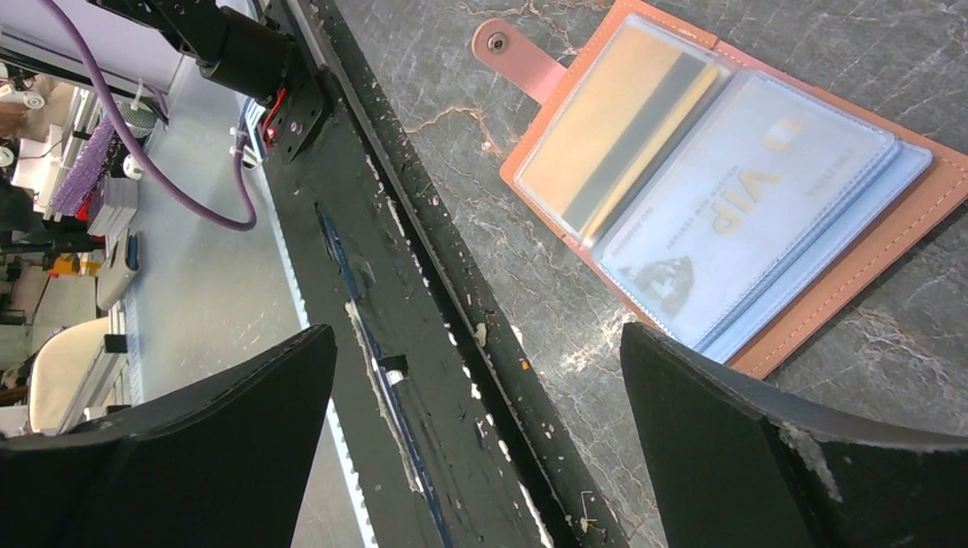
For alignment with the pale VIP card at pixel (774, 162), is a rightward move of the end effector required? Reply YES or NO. YES
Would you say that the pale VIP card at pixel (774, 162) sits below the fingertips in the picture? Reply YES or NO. NO
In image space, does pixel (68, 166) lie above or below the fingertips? Above
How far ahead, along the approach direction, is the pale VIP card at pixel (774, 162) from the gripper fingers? 2.3 inches
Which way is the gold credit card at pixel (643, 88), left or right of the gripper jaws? Right
